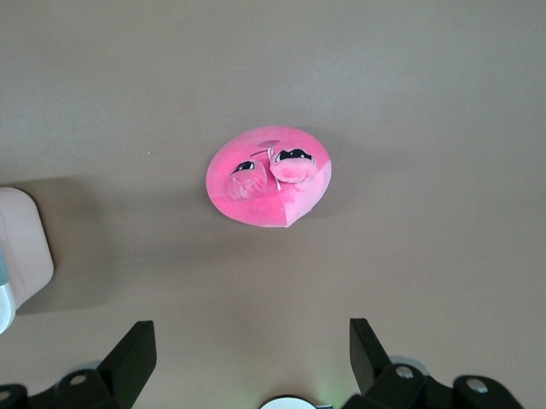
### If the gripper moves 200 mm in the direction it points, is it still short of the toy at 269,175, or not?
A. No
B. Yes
B

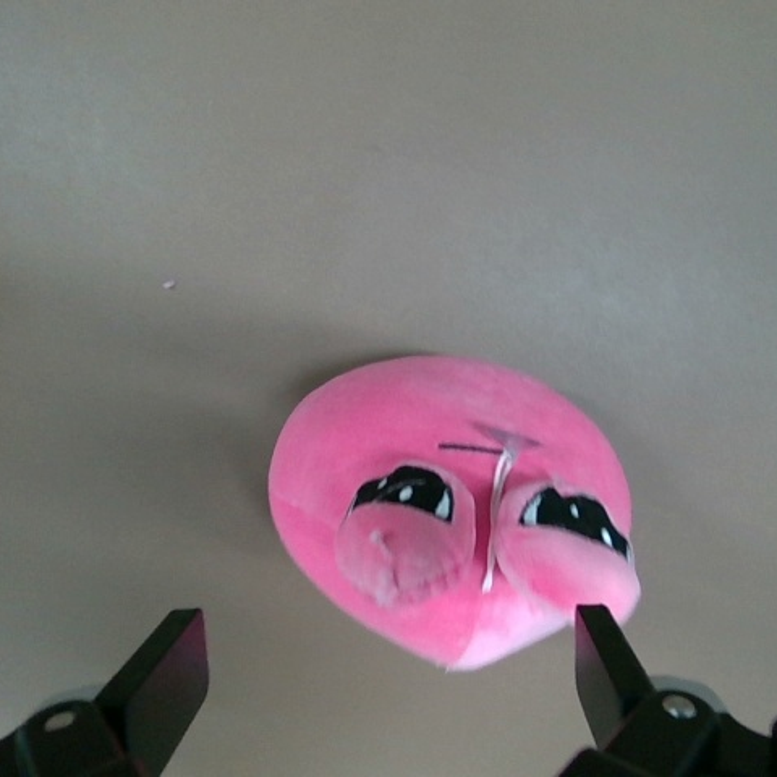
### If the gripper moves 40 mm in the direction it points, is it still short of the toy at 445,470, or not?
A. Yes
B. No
A

